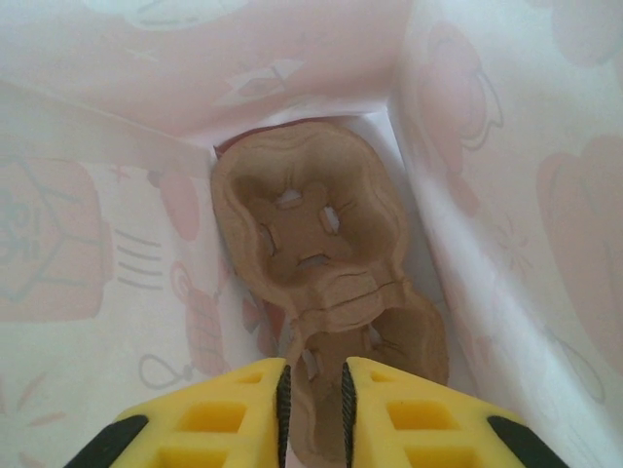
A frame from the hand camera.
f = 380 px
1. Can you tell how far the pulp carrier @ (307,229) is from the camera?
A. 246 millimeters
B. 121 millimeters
A
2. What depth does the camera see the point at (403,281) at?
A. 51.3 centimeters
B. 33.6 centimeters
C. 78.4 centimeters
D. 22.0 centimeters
D
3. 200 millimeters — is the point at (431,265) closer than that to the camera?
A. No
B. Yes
A
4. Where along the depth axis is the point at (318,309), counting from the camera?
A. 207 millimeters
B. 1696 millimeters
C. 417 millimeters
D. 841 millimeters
A
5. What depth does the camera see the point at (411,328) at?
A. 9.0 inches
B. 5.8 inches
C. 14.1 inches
A
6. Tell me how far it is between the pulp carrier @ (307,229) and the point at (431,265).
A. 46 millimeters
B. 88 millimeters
B
